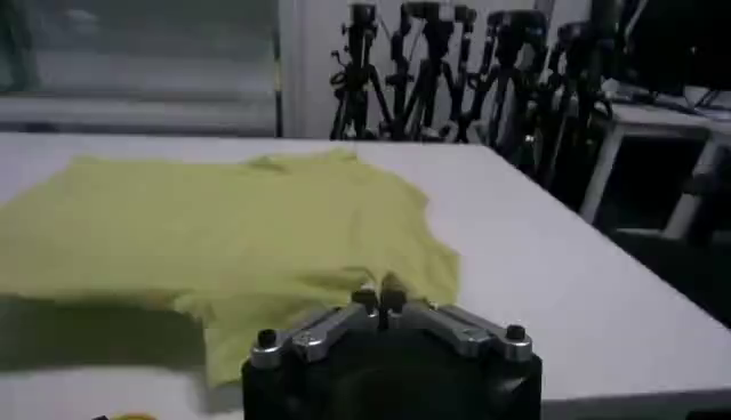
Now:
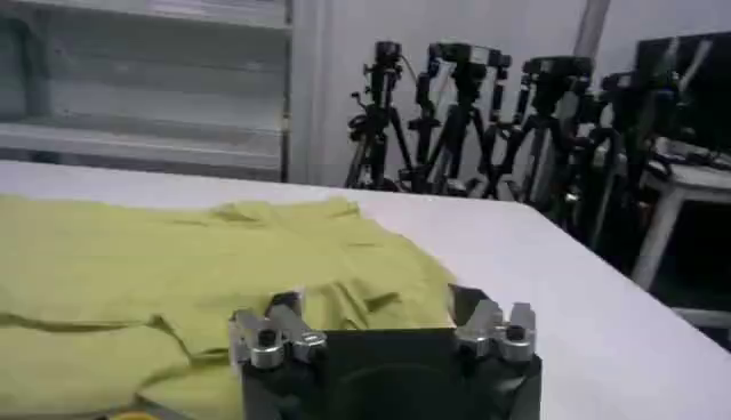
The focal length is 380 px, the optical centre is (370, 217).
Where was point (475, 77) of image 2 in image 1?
[444, 32]
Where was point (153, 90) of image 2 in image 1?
[140, 57]
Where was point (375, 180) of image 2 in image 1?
[358, 133]
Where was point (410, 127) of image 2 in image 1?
[387, 82]
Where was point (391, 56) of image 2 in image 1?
[367, 17]
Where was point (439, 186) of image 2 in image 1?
[415, 135]
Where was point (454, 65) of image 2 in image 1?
[424, 22]
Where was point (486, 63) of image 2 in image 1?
[453, 19]
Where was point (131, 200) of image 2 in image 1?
[180, 159]
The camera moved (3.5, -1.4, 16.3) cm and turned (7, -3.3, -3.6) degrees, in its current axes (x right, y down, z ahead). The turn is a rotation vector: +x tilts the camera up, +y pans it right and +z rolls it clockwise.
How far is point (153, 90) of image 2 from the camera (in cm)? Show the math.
Match in image 1: (140, 57)
Lens distortion: small
Without the rotation = (140, 57) rotated by (-7, 3.3, 3.6) degrees = (186, 101)
Parallax in x = 186 - 153 = 33 px
Pixels from centre = 186 - 370 = -184 px
Depth = (focal length * move right - pixels from centre * move ahead) / parallax = (380 * 3.5 - (-184) * 16.3) / 33 = (1330 - (-2999.2)) / 33 = 4329.2 / 33 = 131.2 cm
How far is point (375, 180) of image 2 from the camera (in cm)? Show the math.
Match in image 1: (358, 133)
Lens distortion: small
Without the rotation = (358, 133) rotated by (-7, 3.3, 3.6) degrees = (384, 181)
Parallax in x = 384 - 375 = 9 px, too small to triangulate
Depth by eye ~ 110.1 cm
